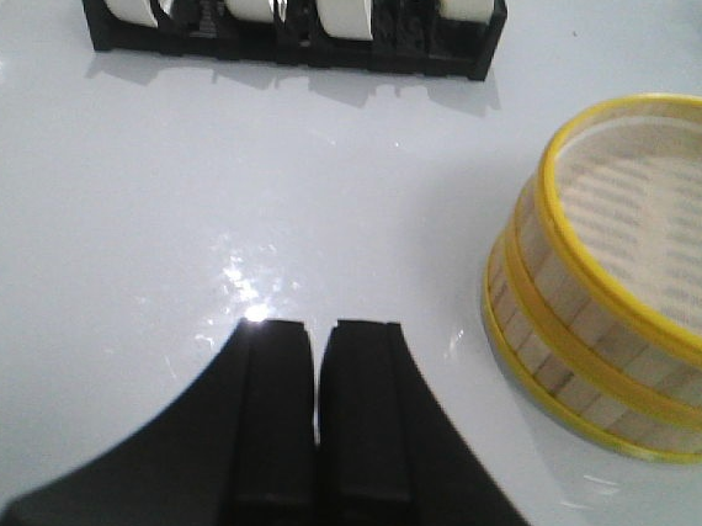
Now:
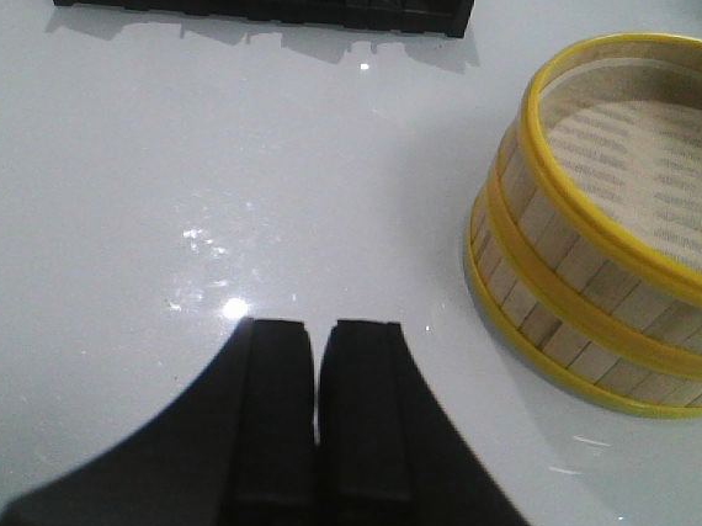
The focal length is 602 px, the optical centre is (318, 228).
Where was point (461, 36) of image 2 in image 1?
[482, 79]
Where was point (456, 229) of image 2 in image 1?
[474, 274]
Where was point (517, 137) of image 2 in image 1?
[534, 196]
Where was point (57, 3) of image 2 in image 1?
[97, 48]
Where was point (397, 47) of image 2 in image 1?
[420, 90]
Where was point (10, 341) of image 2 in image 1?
[56, 380]
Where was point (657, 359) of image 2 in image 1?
[665, 414]
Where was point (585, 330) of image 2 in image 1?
[597, 384]
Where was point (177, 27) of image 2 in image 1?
[210, 72]
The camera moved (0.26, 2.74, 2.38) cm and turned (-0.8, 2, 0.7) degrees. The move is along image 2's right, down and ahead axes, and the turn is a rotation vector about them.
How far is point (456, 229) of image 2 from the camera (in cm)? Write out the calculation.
Same point in image 1: (474, 274)
Lens distortion: small
Without the rotation = (474, 274) rotated by (0.8, -2, -0.7) degrees = (452, 263)
Shift in y = 263 - 229 = 34 px
Pixels from centre = 263 - 228 = 35 px
Depth = (focal length * move down - pixels from centre * move ahead) / shift = (602 * 2.74 - 35 * 2.38) / 34 = (1649.48 - 83.3) / 34 = 1566.18 / 34 = 46.1 cm
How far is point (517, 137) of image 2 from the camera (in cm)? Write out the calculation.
Same point in image 1: (534, 196)
Lens distortion: small
Without the rotation = (534, 196) rotated by (0.8, -2, -0.7) degrees = (510, 186)
Shift in y = 186 - 137 = 49 px
Pixels from centre = 186 - 228 = -42 px
Depth = (focal length * move down - pixels from centre * move ahead) / shift = (602 * 2.74 - (-42) * 2.38) / 49 = (1649.48 - (-99.96)) / 49 = 1749.44 / 49 = 35.7 cm
